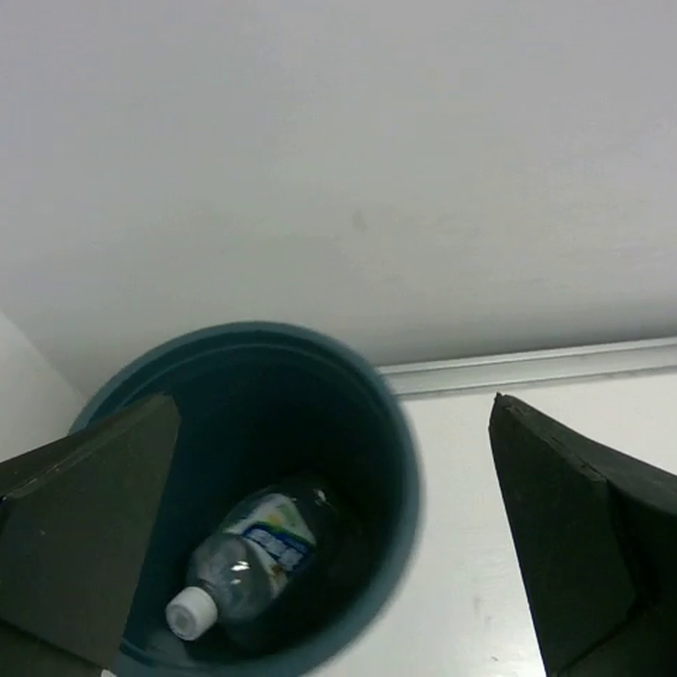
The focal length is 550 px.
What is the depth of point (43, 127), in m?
0.413
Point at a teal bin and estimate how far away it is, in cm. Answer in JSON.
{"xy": [277, 401], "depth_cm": 44.1}
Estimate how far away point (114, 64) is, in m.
0.381
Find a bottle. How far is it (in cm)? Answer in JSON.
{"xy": [292, 528], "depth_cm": 43.2}
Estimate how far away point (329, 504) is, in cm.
47.7
